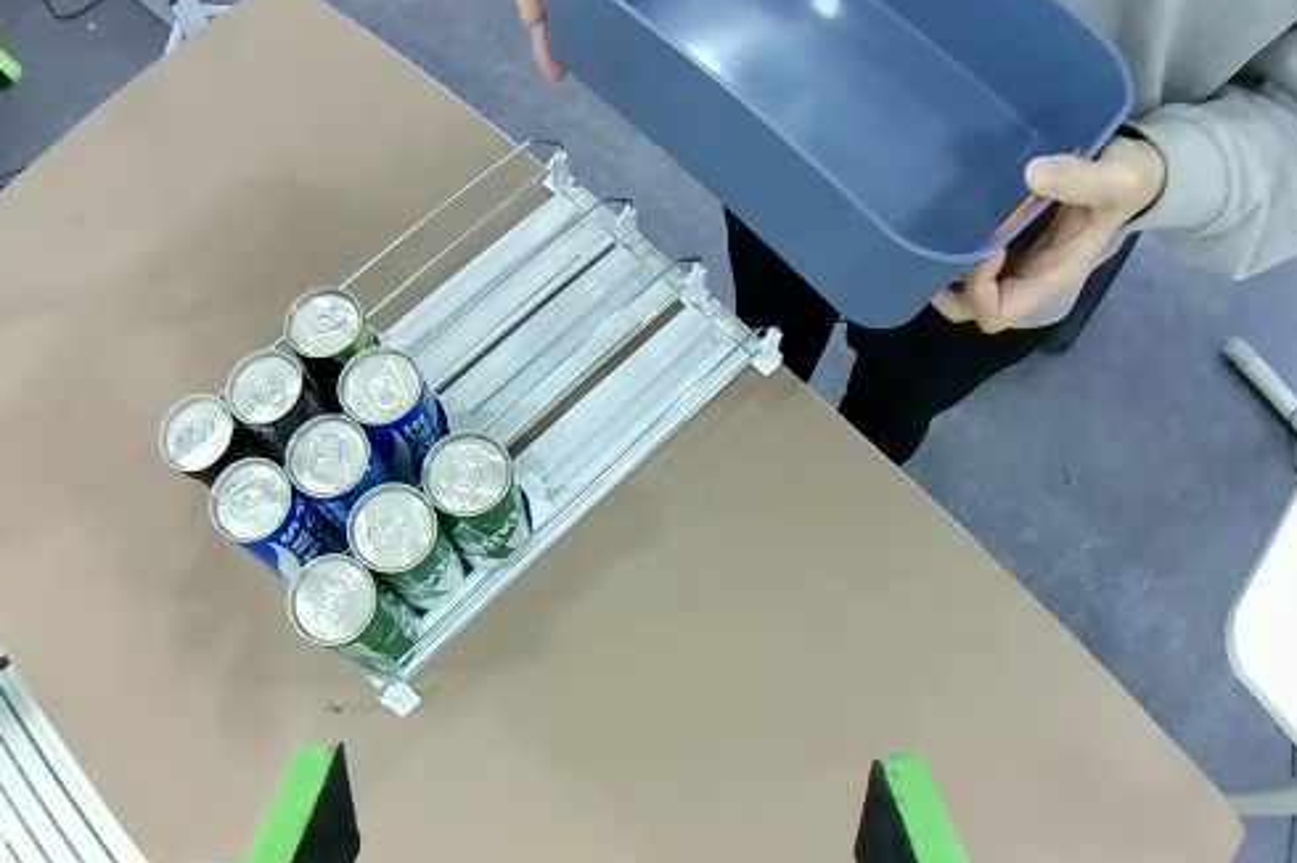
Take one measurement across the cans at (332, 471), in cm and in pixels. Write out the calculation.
Physical span ≈ 5.1 cm
Endpoints: (306, 496), (370, 437)
Span in the image = √((370 - 306)² + (496 - 437)²) = 87 px
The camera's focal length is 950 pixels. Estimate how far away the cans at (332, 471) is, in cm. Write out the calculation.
Depth = focal length · physical span / span in the image = 950 · 5.1 / 87 = 55.7 cm
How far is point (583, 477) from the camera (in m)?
0.674
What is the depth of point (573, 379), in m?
0.697
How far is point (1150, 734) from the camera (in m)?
0.616
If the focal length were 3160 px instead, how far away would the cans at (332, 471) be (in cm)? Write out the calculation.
Depth = focal length · physical span / span in the image = 3160 · 5.1 / 87 = 185.2 cm
